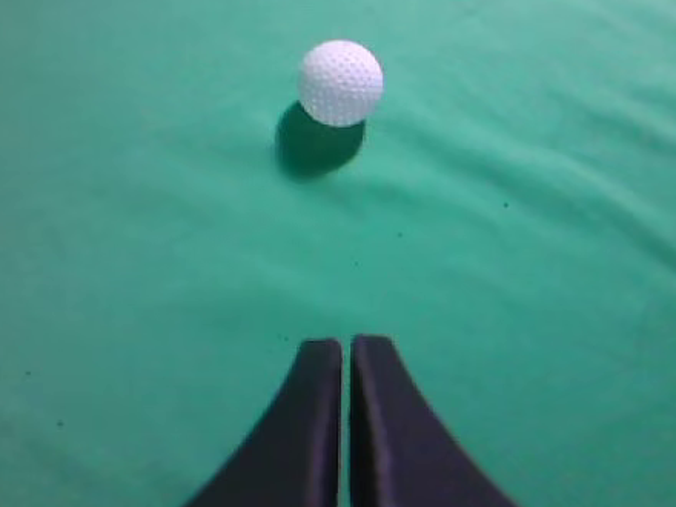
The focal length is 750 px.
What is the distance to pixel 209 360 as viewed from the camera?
31.1 centimetres

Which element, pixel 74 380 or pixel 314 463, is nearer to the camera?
pixel 314 463

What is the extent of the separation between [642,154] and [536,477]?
167mm

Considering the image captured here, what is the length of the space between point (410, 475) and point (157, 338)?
0.25 meters

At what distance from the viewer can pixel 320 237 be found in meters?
0.34

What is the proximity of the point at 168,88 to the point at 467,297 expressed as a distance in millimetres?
174

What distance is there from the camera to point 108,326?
314 millimetres

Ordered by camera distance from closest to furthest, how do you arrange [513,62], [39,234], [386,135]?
[39,234], [386,135], [513,62]

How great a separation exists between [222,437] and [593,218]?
19.3 centimetres

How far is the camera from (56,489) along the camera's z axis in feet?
0.94

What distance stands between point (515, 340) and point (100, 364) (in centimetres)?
17.2

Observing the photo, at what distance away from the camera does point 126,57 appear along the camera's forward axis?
1.209ft

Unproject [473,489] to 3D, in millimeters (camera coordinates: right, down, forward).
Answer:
(14, 24, 80)

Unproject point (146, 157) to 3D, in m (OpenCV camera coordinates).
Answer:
(-0.088, -0.044, 0.347)

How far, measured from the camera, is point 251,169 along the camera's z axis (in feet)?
1.14

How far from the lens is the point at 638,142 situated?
14.67 inches

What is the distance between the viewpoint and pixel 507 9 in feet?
1.32

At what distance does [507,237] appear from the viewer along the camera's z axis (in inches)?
13.61

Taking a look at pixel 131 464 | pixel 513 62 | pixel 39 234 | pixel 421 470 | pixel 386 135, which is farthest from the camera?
pixel 513 62

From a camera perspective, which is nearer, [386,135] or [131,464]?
[131,464]

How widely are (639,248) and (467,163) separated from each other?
87mm

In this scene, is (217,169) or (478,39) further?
(478,39)

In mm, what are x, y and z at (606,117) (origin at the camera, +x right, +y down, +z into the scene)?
(135, -68, 377)
